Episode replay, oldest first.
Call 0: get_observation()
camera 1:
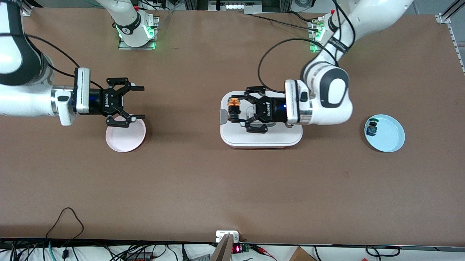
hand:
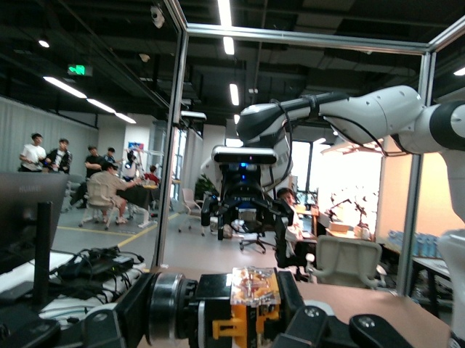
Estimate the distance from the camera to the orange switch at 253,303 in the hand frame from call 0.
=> About 13 cm
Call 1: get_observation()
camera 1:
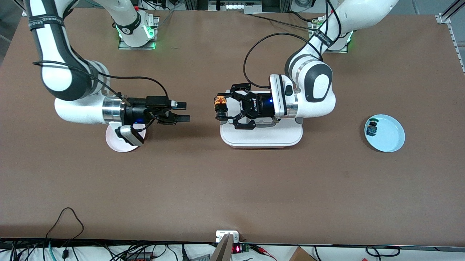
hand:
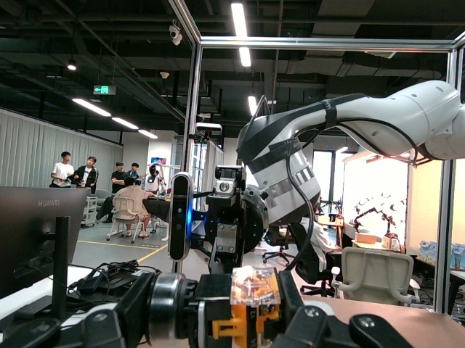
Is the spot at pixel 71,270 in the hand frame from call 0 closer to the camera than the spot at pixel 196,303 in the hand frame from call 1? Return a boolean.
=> False
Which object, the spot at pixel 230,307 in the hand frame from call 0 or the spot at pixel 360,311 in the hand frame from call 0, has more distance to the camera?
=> The spot at pixel 360,311 in the hand frame from call 0
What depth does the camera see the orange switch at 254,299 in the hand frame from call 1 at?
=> About 13 cm
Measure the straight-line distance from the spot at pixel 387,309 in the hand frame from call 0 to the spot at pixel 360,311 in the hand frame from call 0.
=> About 15 cm
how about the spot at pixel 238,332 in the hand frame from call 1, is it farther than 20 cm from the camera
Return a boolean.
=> False
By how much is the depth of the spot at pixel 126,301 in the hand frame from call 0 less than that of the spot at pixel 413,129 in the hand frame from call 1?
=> 33 cm
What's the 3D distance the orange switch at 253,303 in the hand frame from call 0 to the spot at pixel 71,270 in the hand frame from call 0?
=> About 116 cm
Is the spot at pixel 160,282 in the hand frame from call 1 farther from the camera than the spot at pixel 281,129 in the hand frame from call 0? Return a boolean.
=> False
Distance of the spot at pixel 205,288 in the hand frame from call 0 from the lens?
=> About 14 cm
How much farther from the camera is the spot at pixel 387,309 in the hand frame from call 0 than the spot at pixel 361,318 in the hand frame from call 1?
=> 106 cm
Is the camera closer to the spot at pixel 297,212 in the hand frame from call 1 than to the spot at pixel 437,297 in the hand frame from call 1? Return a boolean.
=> True
